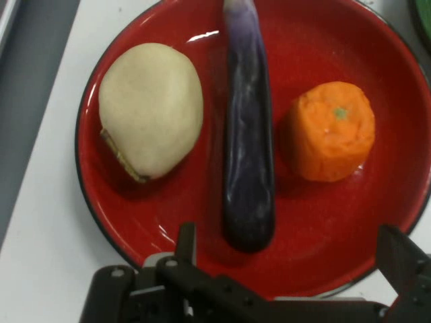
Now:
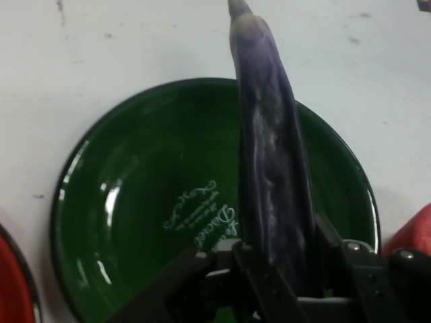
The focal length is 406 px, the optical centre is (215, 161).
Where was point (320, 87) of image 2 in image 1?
out of view
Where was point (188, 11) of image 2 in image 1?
out of view
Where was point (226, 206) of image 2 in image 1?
out of view
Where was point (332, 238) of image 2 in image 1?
on the gripper
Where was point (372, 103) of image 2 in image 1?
out of view
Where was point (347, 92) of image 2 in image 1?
out of view
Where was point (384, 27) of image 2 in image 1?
out of view
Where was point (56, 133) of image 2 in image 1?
out of view
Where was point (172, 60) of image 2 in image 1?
out of view
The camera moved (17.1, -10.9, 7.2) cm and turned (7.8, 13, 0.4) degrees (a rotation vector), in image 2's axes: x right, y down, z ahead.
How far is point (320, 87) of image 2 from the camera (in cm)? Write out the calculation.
Same point in image 1: out of view, so can't triangulate
Estimated depth ≈ 37.7 cm
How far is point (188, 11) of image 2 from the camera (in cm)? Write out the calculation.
Same point in image 1: out of view, so can't triangulate
Estimated depth ≈ 40.1 cm
